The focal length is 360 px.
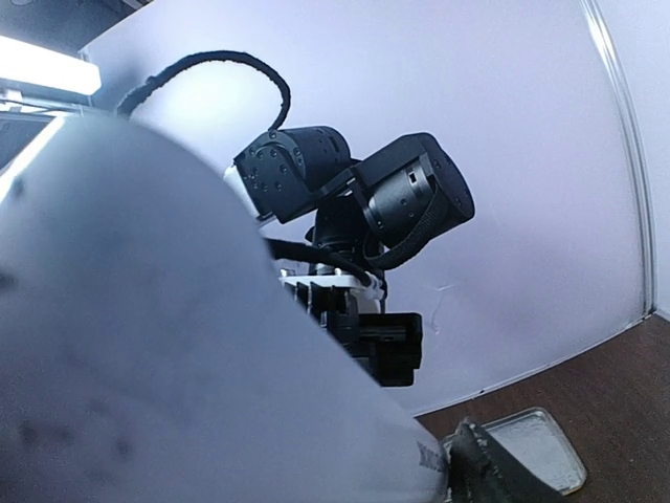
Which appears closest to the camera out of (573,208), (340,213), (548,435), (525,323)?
(340,213)

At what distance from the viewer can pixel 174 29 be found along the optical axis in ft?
1.74

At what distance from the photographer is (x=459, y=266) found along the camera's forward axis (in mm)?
604

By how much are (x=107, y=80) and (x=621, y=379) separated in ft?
3.65

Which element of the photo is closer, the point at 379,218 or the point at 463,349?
the point at 379,218

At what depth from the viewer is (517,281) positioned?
0.60 m

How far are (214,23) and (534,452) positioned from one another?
88.1cm

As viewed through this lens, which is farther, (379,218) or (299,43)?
(299,43)

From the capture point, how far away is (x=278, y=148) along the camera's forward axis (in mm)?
245

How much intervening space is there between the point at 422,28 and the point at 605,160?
431 mm

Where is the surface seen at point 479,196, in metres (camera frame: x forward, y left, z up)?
(0.576, -0.240, 0.090)

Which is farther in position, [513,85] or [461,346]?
[461,346]

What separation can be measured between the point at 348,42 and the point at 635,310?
0.82 meters

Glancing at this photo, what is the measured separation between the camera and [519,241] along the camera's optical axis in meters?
0.59

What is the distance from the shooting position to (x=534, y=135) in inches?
21.57

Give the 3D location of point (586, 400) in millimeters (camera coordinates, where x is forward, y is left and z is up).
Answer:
(452, -407, -251)

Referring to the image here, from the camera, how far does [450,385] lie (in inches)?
25.66

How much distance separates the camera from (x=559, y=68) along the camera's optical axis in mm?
517

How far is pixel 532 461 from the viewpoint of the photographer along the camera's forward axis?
0.40 m

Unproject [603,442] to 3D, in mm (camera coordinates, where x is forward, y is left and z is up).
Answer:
(360, -379, -279)

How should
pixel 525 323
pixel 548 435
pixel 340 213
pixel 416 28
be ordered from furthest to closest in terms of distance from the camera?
1. pixel 525 323
2. pixel 416 28
3. pixel 548 435
4. pixel 340 213

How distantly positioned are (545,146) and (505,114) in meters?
0.10

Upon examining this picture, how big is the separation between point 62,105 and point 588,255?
3.267 ft
